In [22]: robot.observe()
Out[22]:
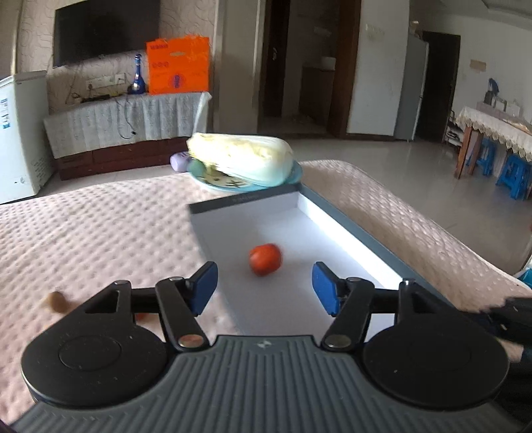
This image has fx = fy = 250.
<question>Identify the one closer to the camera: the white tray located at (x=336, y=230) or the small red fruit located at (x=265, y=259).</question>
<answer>small red fruit</answer>
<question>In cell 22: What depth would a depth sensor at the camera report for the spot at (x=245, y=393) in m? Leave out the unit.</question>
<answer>0.04</answer>
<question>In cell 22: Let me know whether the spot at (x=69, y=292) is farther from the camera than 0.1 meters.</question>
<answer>yes</answer>
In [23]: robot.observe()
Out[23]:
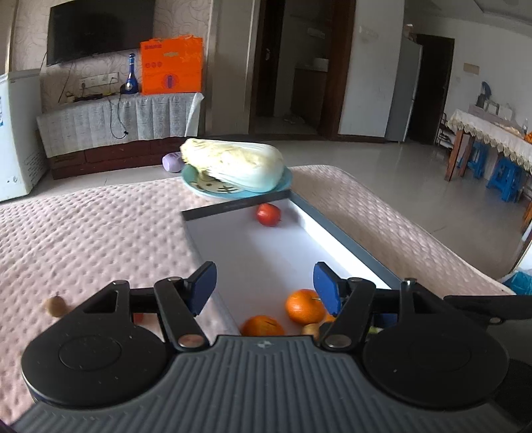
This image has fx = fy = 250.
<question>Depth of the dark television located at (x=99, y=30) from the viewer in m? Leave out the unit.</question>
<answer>1.18</answer>
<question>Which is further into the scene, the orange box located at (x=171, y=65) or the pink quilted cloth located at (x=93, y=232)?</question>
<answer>orange box</answer>
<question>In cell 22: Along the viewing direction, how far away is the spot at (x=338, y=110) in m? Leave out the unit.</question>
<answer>2.49</answer>
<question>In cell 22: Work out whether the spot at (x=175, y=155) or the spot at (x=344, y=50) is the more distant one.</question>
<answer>spot at (x=344, y=50)</answer>
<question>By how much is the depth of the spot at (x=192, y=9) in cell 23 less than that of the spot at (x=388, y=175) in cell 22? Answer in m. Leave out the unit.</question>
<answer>0.50</answer>
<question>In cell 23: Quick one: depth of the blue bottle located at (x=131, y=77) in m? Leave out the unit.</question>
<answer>1.46</answer>
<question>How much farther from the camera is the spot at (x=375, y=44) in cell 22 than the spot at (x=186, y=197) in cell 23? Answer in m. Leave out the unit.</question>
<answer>1.62</answer>
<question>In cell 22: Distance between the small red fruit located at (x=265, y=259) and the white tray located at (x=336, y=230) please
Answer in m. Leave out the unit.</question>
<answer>0.12</answer>
